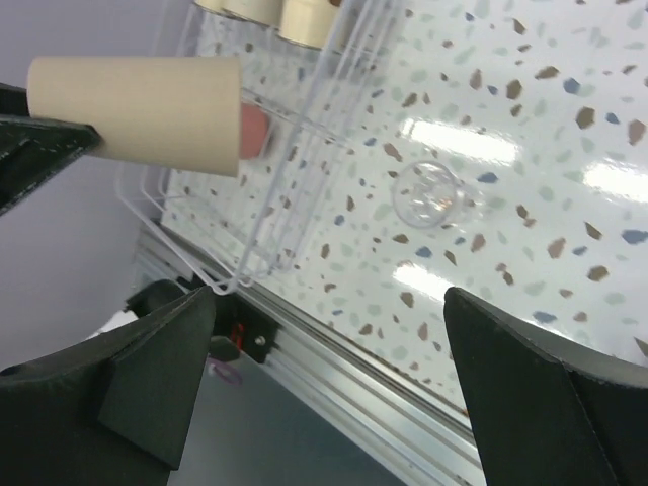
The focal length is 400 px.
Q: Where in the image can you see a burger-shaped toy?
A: not in this picture
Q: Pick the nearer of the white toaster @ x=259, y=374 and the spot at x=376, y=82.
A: not in view
